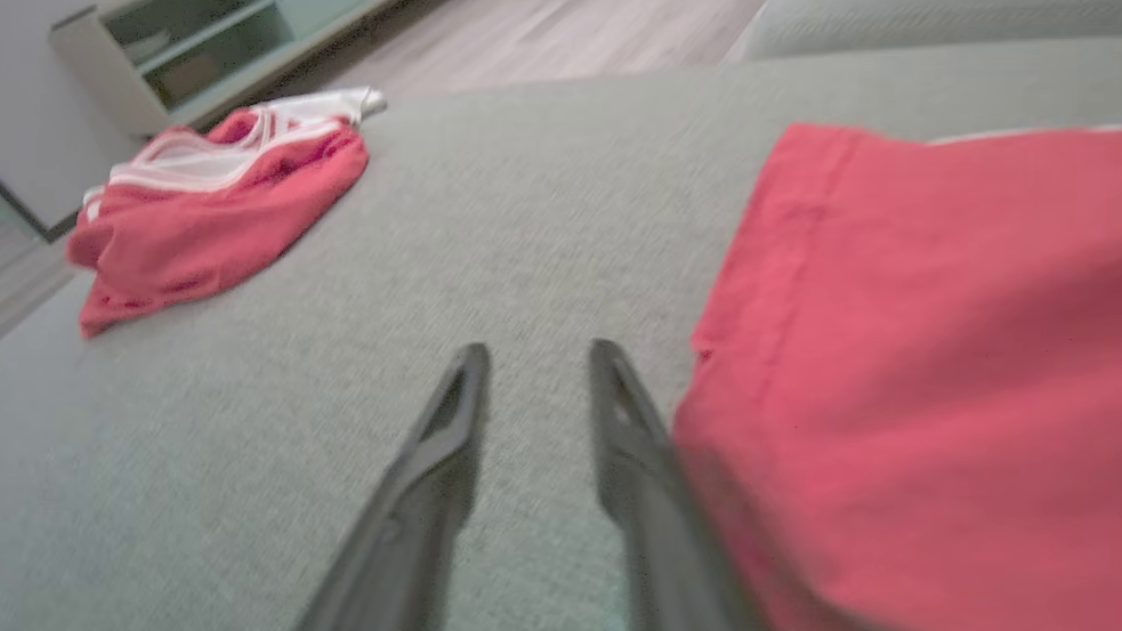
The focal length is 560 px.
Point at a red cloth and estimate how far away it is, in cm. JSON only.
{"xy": [171, 244], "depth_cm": 29.8}
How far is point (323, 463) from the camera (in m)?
0.193
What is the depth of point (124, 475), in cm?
23.3
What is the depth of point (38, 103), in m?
1.707
